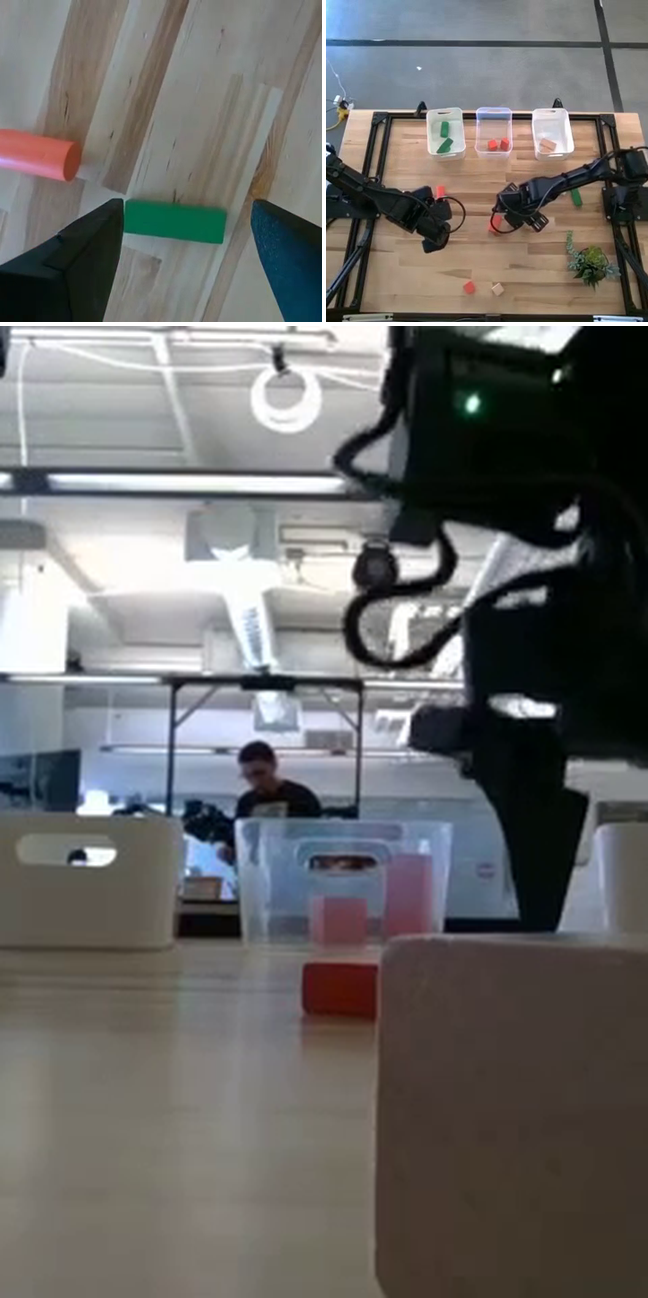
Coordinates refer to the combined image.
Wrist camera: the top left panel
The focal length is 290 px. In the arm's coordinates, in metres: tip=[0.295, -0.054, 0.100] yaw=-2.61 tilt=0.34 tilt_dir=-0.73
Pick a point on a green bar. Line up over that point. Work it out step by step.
Green bar: at (175, 222)
Spot straight below the gripper: (196, 184)
Gap right in the image ~ -0.015 m
Gap up in the image ~ -0.027 m
Image right, in the arm's axes = (cos(yaw), sin(yaw)) = (cos(-2.61), sin(-2.61)) = (-0.862, -0.507)
Image up, in the arm's axes = (-sin(yaw), cos(yaw)) = (0.507, -0.862)
Move = gap right * image right + gap up * image up = -0.015 * (-0.862, -0.507) + (-0.027) * (0.507, -0.862) = (-0.001, 0.031) m
New position = tip + move = (0.295, -0.054) + (-0.001, 0.031) = (0.294, -0.023) m
Length of the move = sqrt((-0.001)**2 + 0.031**2) = 0.031 m
Lined up already (within 0.02 m)? 0.031 >= 0.02, so no
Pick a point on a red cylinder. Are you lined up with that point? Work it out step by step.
Red cylinder: at (32, 154)
Spot straight below the gripper: (196, 184)
Gap right in the image ~ -0.118 m
Gap up in the image ~ 0.023 m
Image right, in the arm's axes = (cos(yaw), sin(yaw)) = (cos(-2.61), sin(-2.61)) = (-0.862, -0.507)
Image up, in the arm's axes = (-sin(yaw), cos(yaw)) = (0.507, -0.862)
Move = gap right * image right + gap up * image up = -0.118 * (-0.862, -0.507) + 0.023 * (0.507, -0.862) = (0.113, 0.040) m
New position = tip + move = (0.295, -0.054) + (0.113, 0.040) = (0.408, -0.014) m
Length of the move = sqrt(0.113**2 + 0.040**2) = 0.120 m
Lined up (within 0.02 m)? 0.120 >= 0.02, so no
